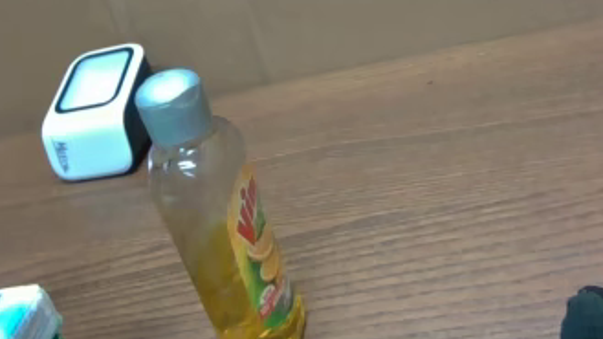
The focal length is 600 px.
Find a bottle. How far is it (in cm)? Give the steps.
Position in the image: (202, 182)
Edge pixels: (173, 238), (261, 206)
Size in pixels = sqrt((261 - 173)**2 + (238 - 206)**2) = 94 px
True size ~ 4.5 cm
Distance from the camera = focal length * true size / size in pixels = 600 * 4.5 / 94 = 28.7 cm
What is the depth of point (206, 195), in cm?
27.4
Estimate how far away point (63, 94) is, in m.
0.591
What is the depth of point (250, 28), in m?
0.636
